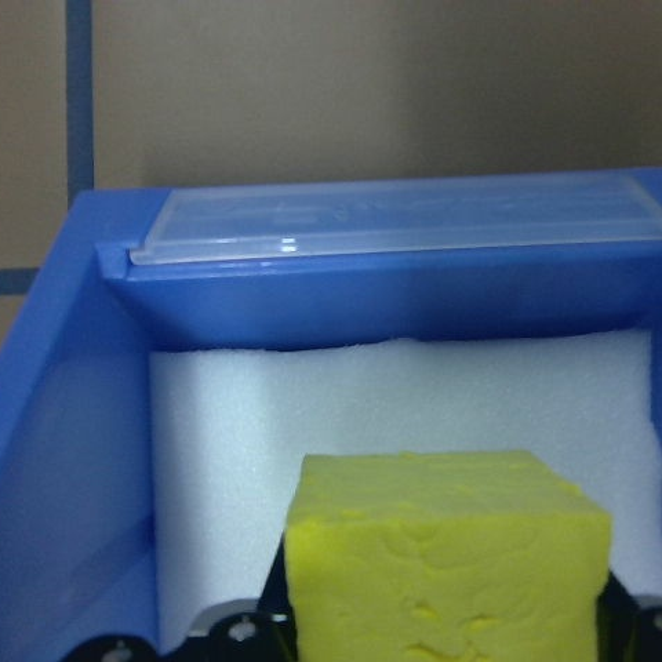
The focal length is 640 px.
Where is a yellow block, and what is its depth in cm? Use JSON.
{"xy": [442, 557], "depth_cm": 11.9}
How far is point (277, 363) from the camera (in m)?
0.245
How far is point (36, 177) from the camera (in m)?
0.271
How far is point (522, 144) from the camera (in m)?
0.280
